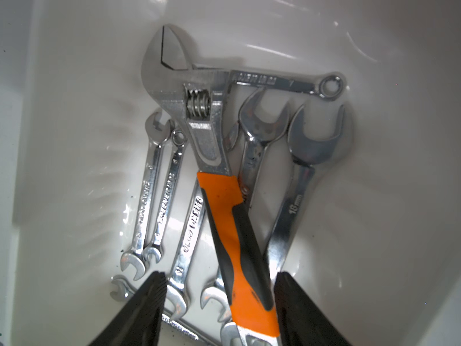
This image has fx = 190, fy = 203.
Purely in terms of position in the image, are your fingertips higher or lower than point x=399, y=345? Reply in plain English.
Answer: The fingertips are higher in the image.
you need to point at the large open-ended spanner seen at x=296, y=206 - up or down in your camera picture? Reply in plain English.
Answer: Shift up.
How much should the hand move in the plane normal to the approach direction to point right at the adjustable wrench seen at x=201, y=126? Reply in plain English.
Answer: Adjust 0.3 in to the left and 2.4 in up.
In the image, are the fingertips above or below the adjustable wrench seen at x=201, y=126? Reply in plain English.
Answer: The fingertips appear below the adjustable wrench seen at x=201, y=126 in the image.
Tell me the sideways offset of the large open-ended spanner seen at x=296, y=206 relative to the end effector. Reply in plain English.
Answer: Roughly 2.0 in to the right.
